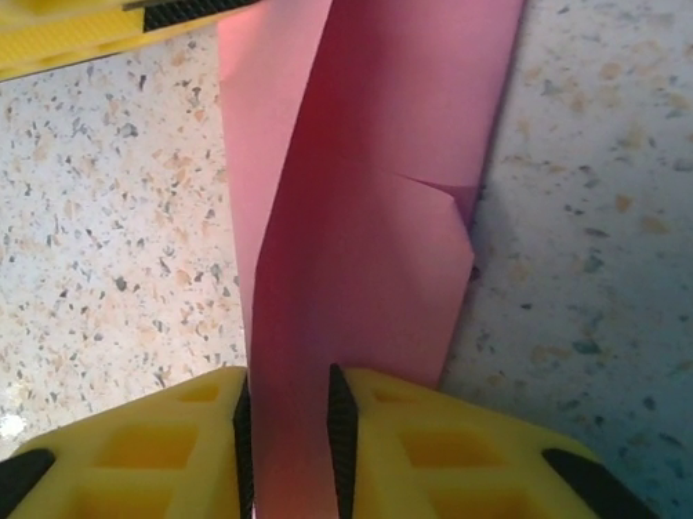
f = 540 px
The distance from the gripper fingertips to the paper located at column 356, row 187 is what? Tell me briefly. I'd put it at 37 millimetres.
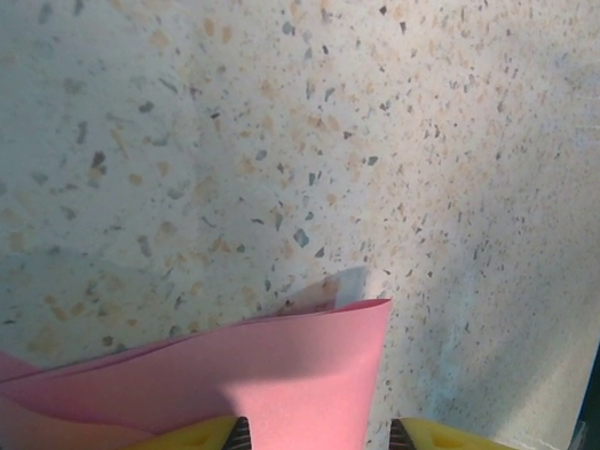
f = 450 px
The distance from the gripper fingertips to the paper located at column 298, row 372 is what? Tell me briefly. I'd put it at 16 millimetres.
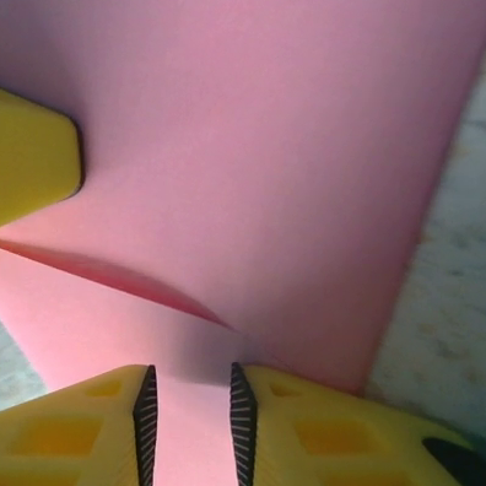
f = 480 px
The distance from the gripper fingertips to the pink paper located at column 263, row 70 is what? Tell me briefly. I'd put it at 60 millimetres.
